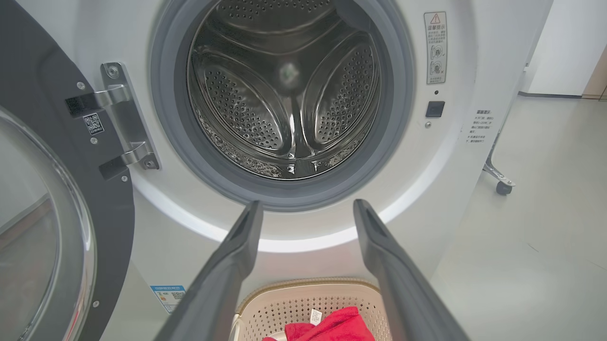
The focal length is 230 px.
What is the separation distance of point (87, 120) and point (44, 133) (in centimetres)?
4.1

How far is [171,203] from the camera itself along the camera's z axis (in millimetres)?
359

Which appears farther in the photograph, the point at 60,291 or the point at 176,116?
the point at 176,116

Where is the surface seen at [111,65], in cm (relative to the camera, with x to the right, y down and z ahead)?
(-22.4, -13.6, 25.9)

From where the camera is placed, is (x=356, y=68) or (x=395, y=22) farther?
(x=356, y=68)

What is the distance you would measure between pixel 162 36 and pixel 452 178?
0.423 metres

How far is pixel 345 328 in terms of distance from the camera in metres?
0.398

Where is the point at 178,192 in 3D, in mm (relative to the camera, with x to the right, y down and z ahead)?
(-194, 15, 355)

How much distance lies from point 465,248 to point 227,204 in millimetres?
865

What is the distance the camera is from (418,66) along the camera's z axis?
27.8cm

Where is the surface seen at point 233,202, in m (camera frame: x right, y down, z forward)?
(-0.115, 0.033, 0.379)

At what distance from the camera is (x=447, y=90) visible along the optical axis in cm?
29.0

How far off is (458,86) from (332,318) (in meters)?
0.412

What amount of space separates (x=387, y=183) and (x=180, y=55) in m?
0.328

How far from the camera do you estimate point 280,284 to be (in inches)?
17.88

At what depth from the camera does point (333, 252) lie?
0.433m

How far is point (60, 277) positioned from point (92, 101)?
7.00 inches

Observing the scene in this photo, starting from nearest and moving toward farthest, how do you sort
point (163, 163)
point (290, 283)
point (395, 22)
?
point (395, 22)
point (163, 163)
point (290, 283)

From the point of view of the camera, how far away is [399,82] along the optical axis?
0.282 meters

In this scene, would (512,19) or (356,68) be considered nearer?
(512,19)

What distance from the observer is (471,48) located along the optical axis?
0.260 metres

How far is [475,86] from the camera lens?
276 millimetres

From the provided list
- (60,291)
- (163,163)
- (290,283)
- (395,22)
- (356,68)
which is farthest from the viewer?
(356,68)
